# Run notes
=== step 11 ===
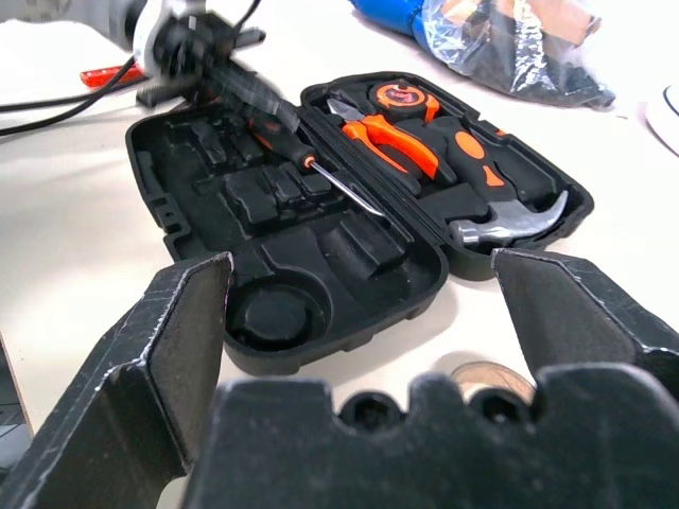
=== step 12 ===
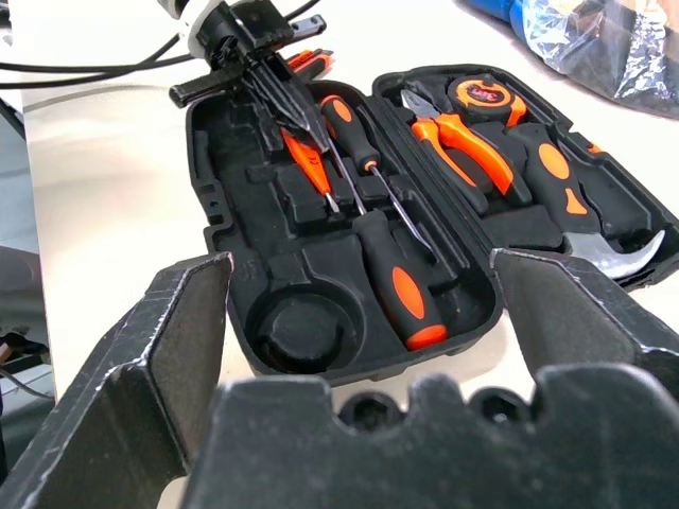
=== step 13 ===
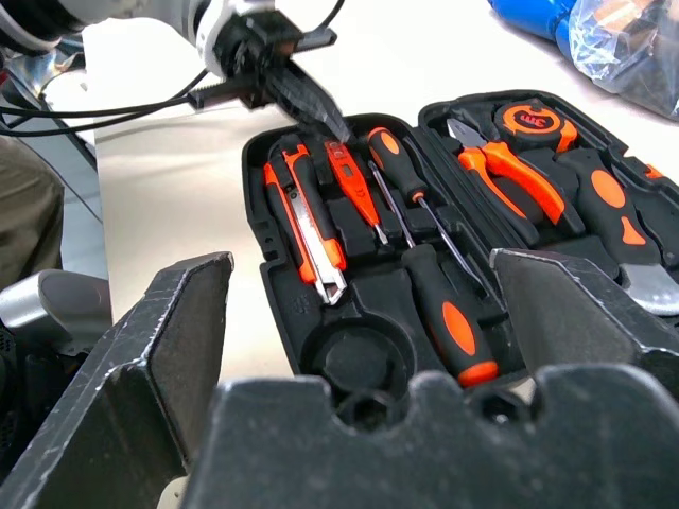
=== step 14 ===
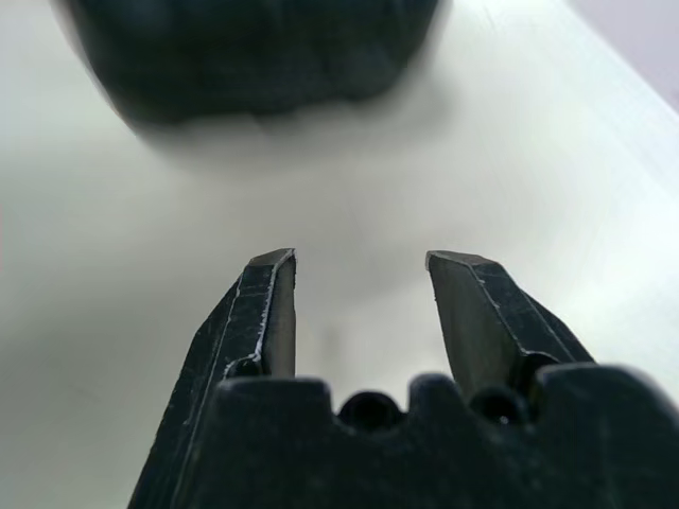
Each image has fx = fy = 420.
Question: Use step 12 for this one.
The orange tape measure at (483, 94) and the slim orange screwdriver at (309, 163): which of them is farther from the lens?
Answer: The orange tape measure.

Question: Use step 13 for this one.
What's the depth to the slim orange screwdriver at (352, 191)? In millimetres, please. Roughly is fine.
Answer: About 299 millimetres.

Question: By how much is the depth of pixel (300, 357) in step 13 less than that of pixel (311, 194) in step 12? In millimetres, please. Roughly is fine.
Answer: 54 millimetres.

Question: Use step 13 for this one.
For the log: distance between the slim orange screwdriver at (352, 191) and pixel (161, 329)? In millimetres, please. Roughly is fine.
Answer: About 247 millimetres.

